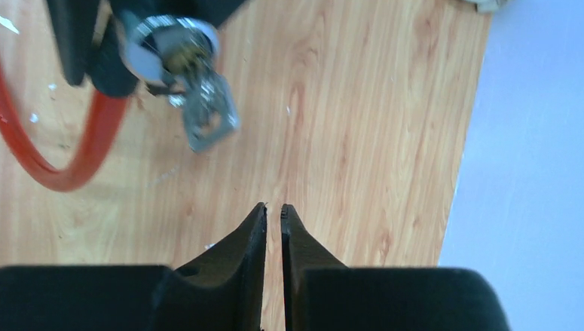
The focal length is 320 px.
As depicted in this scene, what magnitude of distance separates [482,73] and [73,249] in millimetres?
602

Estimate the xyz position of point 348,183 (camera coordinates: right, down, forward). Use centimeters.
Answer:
(7.2, 2.3, 41.4)

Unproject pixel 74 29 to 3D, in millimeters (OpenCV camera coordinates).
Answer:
(-62, -39, 91)

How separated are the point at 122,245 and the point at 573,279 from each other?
1.745 feet

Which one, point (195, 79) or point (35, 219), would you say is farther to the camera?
point (35, 219)

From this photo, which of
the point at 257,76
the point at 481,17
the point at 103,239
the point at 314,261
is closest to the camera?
the point at 314,261

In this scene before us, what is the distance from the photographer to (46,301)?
1.25 inches

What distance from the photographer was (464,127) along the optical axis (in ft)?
1.75

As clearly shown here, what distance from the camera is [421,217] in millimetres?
511

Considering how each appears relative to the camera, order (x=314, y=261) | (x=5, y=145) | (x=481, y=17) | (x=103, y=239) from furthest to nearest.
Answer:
(x=481, y=17) → (x=103, y=239) → (x=5, y=145) → (x=314, y=261)

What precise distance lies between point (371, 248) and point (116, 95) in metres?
0.41

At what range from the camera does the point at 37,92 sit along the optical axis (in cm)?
23.1

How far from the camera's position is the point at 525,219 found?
462mm

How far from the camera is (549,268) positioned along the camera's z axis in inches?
17.09

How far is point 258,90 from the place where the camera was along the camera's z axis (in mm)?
326

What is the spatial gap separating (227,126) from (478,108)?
22.11 inches

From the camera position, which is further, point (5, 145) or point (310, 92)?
point (310, 92)

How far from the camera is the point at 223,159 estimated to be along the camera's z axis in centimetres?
31.7

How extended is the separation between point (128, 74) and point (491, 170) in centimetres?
54.4

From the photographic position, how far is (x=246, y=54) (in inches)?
12.30

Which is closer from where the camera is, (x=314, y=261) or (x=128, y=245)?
(x=314, y=261)

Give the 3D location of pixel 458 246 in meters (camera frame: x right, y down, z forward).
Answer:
(0.277, 0.134, 0.537)

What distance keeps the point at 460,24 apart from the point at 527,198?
272mm
